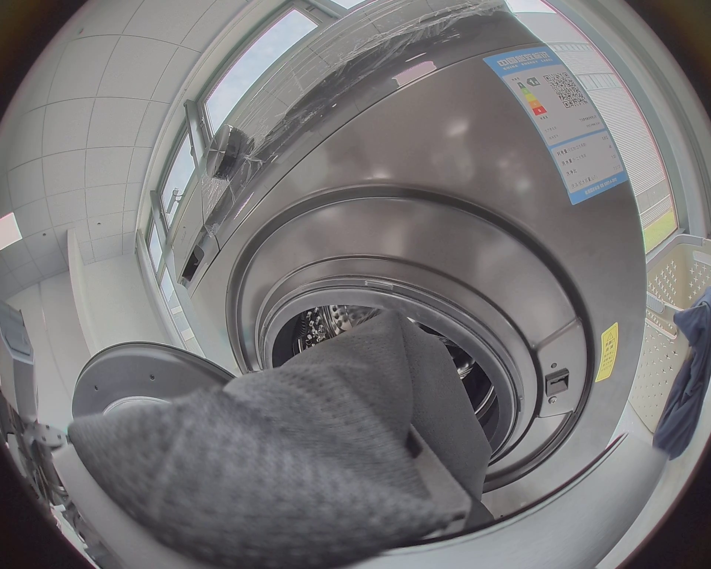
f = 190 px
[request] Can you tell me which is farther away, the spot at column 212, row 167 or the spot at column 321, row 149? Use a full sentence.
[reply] Between the spot at column 212, row 167 and the spot at column 321, row 149, the one lying at greater depth is the spot at column 212, row 167.
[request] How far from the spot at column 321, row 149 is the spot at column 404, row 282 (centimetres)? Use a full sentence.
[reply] The estimated distance from the spot at column 321, row 149 to the spot at column 404, row 282 is 11.3cm.
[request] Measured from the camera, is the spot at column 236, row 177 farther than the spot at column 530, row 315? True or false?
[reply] true
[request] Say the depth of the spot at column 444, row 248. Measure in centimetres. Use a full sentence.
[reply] The spot at column 444, row 248 lies at roughly 11.3cm from the camera.
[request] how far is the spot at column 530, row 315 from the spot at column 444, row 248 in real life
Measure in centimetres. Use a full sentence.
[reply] The real-world distance between the spot at column 444, row 248 and the spot at column 530, row 315 is approximately 7.5cm.
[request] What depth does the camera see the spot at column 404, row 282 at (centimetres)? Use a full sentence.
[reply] The spot at column 404, row 282 appears at a camera distance of 13.3cm.
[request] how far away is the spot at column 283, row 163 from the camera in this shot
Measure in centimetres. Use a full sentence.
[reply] The spot at column 283, row 163 appears at a camera distance of 13.5cm.
